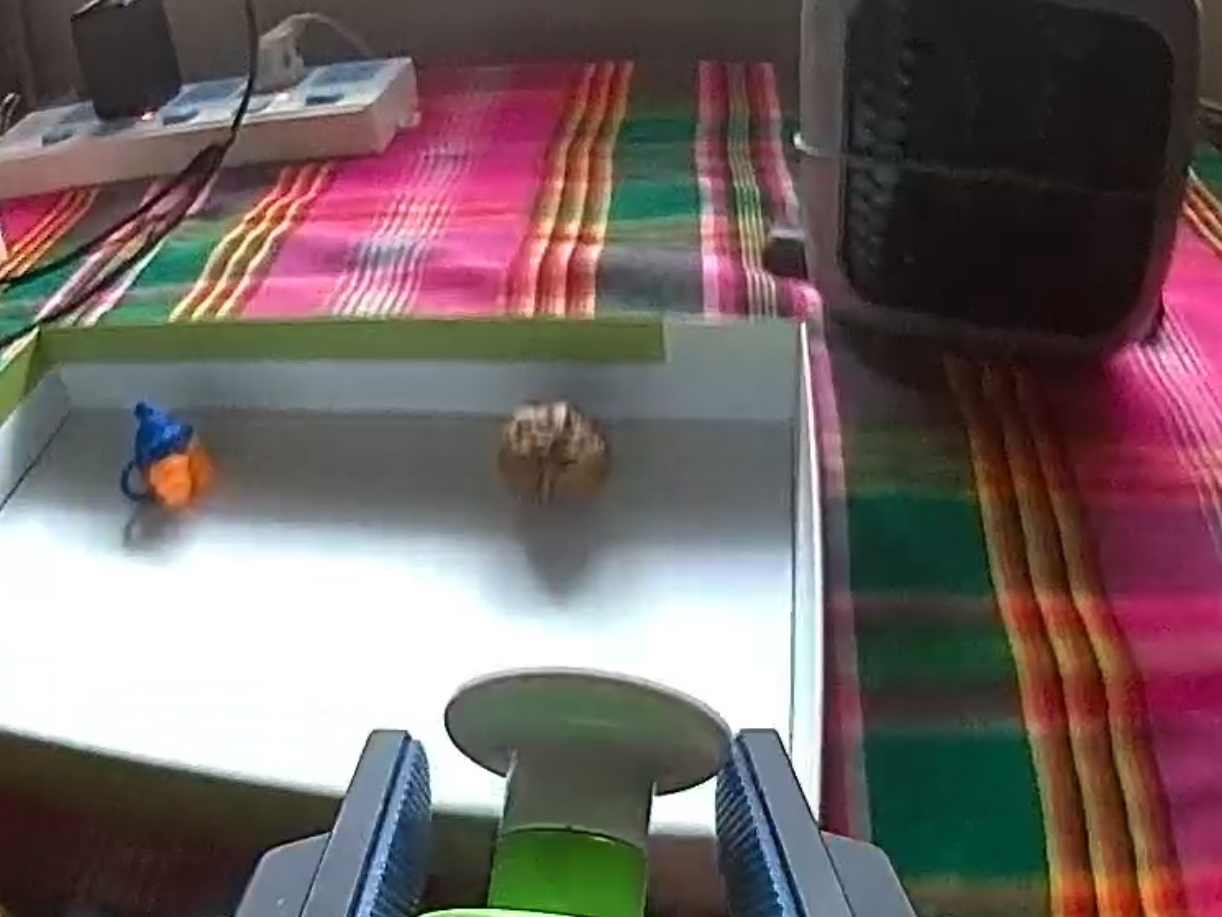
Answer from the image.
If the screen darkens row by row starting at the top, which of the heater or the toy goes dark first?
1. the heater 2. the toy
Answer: 1
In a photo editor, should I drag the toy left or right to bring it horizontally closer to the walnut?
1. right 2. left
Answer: 1
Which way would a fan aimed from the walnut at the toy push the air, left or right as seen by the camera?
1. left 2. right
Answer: 1
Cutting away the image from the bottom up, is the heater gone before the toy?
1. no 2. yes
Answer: 1
